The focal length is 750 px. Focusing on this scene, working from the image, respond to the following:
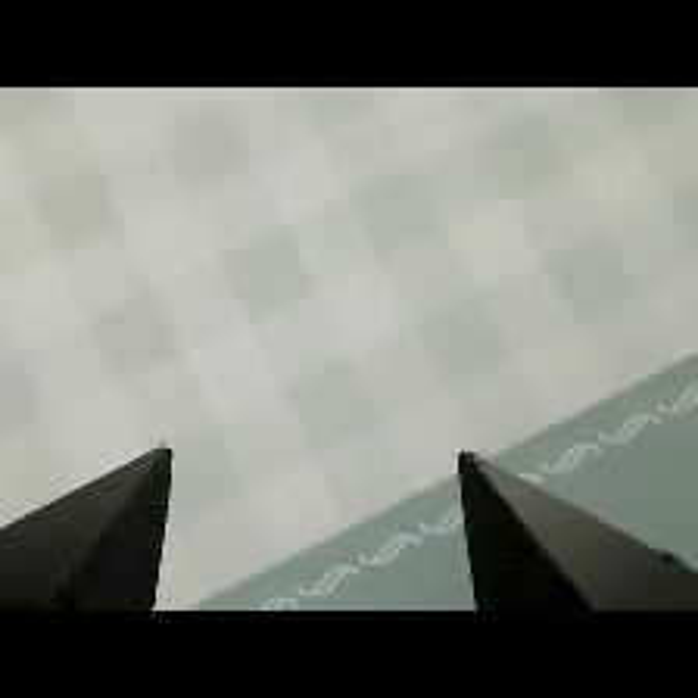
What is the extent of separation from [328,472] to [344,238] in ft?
0.413

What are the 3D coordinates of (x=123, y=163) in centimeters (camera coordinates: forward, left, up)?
(41.3, 11.2, 10.9)

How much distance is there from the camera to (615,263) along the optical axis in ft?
1.338

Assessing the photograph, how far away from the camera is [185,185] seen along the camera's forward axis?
41.1 cm

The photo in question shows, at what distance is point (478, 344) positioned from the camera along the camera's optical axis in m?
0.399

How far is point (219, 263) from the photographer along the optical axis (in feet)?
1.324

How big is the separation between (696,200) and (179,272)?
28.7cm

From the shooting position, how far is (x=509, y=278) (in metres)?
0.405

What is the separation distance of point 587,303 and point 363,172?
0.464ft

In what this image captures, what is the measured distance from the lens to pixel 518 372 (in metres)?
0.397

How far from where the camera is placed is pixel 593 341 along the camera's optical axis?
40.1 centimetres

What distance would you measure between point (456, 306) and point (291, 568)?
16.2 centimetres

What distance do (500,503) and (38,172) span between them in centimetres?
37.9

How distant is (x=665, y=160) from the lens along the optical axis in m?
0.418

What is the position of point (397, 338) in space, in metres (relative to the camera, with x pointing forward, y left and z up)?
(0.398, -0.038, 0.012)

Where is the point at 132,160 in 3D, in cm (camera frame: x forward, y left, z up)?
(41.3, 10.6, 11.1)

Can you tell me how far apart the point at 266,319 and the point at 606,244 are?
190 mm

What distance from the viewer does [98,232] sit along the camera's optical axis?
40.6 cm
